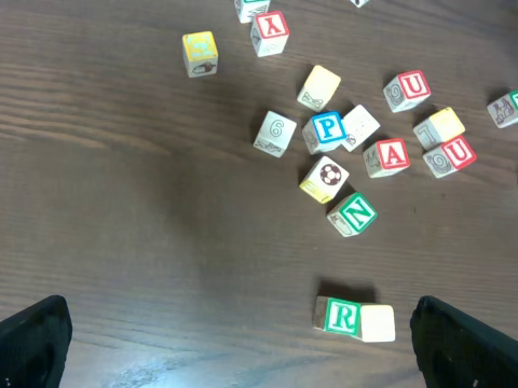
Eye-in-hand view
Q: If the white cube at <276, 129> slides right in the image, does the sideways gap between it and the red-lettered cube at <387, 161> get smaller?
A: Yes
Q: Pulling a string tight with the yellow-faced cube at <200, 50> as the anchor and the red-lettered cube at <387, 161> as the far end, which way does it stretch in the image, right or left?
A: Right
